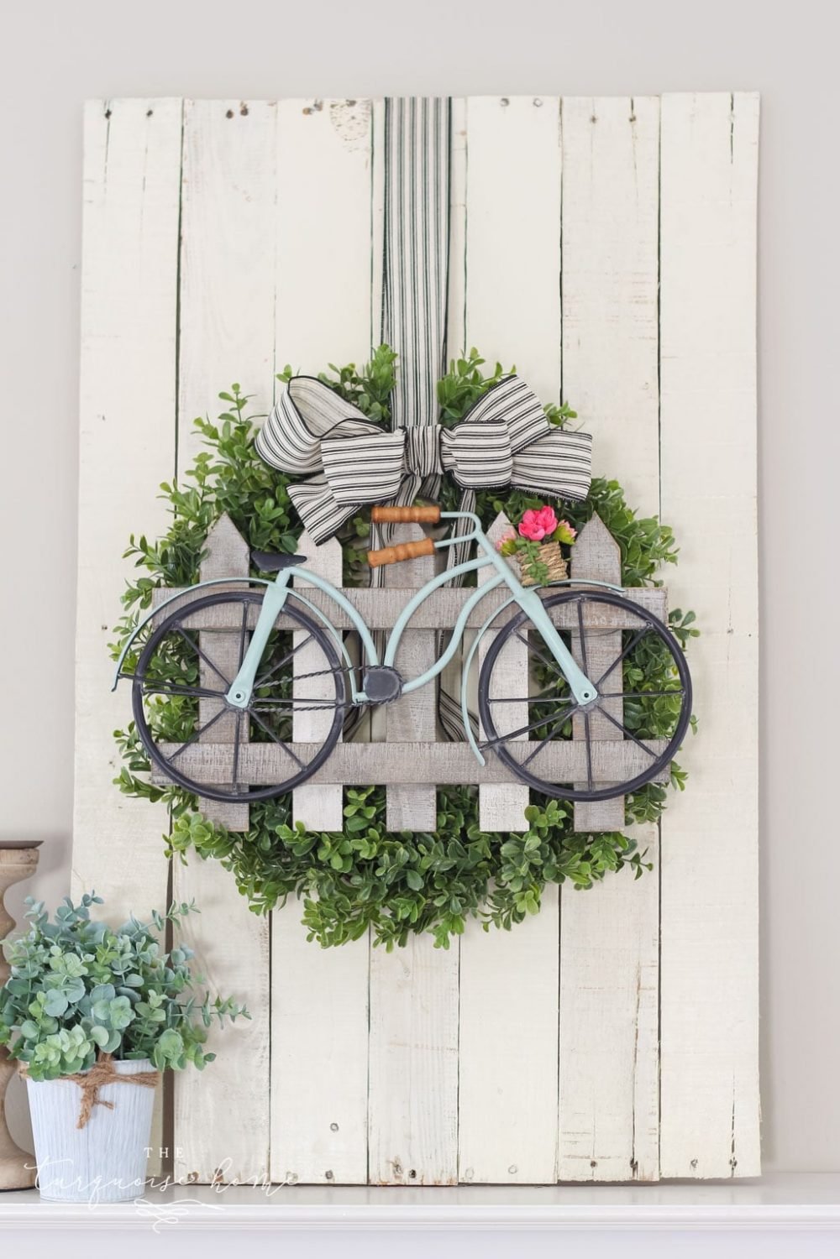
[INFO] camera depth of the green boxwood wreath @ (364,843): 5.4 feet
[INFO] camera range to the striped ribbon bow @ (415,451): 5.5 feet
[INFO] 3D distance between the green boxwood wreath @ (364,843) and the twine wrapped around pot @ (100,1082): 1.0 feet
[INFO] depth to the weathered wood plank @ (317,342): 5.8 feet
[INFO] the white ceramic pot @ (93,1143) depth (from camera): 5.2 feet
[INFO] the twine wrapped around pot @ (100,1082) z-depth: 5.2 feet
